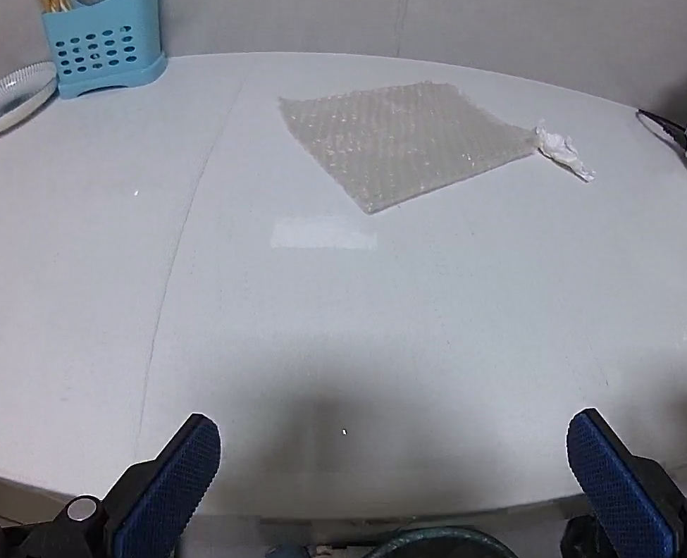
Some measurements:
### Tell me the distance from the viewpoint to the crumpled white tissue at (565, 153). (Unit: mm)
roughly 403mm

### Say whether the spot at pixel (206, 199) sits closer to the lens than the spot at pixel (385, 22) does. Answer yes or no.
yes

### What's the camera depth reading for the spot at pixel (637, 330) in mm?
roughly 289mm

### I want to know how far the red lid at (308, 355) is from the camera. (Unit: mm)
I'd need a view that shows the red lid, and this one doesn't.

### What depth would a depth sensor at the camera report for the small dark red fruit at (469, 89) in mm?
I can't see the small dark red fruit here.

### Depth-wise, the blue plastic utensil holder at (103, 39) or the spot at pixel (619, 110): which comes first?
the blue plastic utensil holder at (103, 39)

